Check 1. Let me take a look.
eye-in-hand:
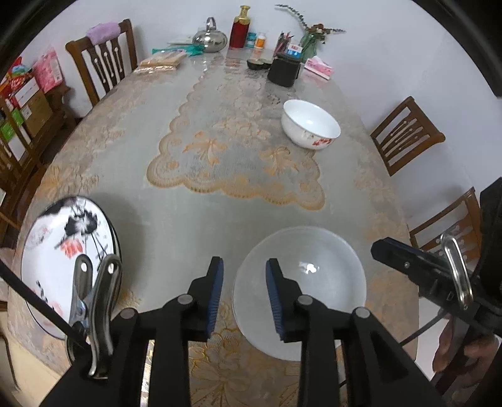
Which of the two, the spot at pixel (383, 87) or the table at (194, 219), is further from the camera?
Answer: spot at pixel (383, 87)
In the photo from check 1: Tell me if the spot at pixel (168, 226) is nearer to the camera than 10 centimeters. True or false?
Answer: false
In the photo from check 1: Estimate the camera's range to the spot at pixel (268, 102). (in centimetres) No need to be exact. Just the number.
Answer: 43
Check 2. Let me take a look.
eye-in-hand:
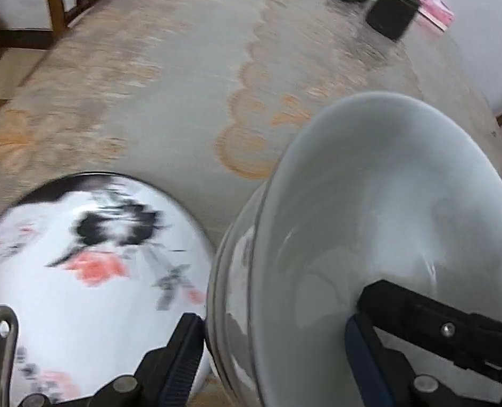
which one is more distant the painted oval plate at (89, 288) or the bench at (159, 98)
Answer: bench
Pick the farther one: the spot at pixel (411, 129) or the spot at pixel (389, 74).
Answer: spot at pixel (389, 74)
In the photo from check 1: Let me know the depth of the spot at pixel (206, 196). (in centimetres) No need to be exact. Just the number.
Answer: 27
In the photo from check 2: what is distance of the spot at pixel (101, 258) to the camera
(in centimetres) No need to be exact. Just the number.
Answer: 21
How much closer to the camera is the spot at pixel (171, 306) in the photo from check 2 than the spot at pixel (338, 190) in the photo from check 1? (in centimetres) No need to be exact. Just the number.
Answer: 12
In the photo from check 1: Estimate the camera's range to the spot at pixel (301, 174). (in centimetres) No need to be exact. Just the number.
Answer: 33
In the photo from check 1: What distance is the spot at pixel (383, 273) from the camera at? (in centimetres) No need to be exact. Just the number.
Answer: 27
